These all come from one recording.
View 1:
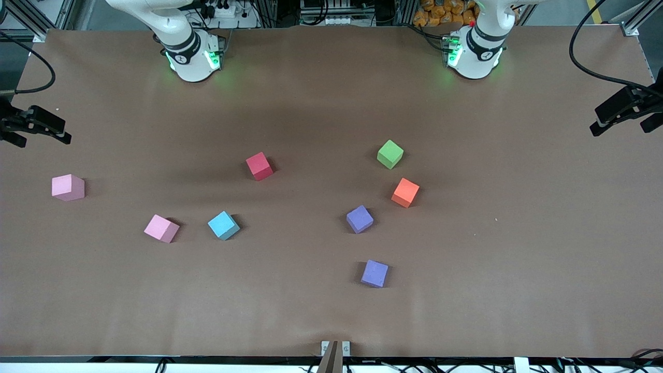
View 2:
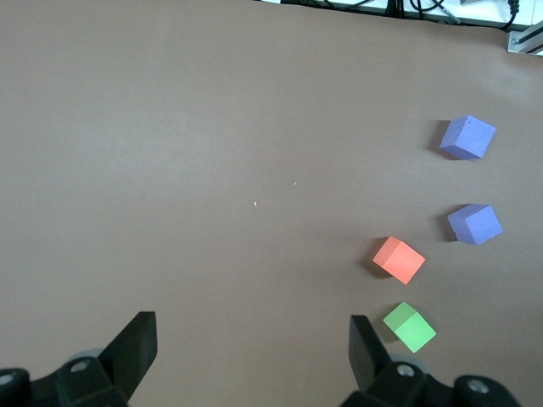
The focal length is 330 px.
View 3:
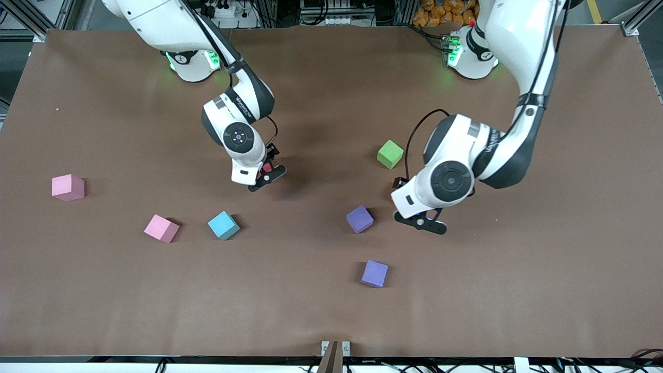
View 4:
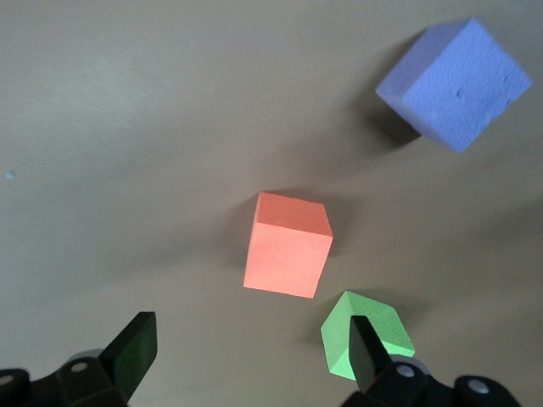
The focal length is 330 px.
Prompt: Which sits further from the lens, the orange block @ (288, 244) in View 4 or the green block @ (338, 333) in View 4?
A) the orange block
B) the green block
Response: B)

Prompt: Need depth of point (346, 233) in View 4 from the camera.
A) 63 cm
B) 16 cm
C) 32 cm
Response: C)

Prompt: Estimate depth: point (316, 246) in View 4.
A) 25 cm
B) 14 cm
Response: A)

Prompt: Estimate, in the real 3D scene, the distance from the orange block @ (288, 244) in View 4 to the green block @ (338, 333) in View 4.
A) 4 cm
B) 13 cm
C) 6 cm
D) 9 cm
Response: B)

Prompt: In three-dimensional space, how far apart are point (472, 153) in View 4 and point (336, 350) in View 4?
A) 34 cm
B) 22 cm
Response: B)

